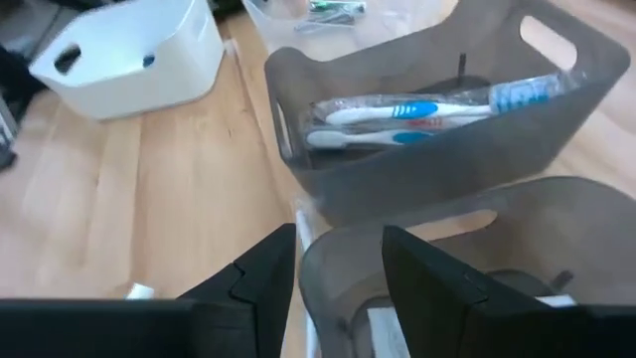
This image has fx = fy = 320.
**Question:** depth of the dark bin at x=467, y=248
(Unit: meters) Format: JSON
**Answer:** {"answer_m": 0.206}

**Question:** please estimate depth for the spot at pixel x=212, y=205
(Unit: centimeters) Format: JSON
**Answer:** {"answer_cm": 28.4}

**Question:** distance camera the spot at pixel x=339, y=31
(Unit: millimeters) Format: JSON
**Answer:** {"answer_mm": 404}

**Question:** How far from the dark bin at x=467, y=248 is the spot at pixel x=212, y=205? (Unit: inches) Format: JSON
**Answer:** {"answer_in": 8.1}

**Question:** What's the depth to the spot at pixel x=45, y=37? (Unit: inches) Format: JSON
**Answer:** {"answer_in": 20.4}

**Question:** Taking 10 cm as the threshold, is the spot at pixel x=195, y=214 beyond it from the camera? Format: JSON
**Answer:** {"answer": true}

